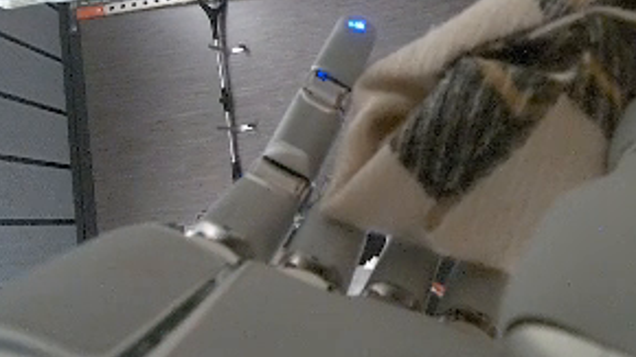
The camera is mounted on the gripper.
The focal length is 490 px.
Work out how far the spot at pixel (248,42) is from the camera's viewpoint. 1.93m
How much distance separates the camera from the spot at pixel (60,53)? 2.03m
Give me the direct distance from the spot at pixel (106,33) to the spot at pixel (248,42). 0.56m
How much is the distance from the spot at pixel (60,53) to the spot at pixel (16,239)? 0.68m
Would you say the spot at pixel (169,53) or the spot at pixel (16,239) is farther from the camera? the spot at pixel (169,53)
Looking from the camera, how much further away is the spot at pixel (106,33) than the spot at pixel (395,5)? 0.33m
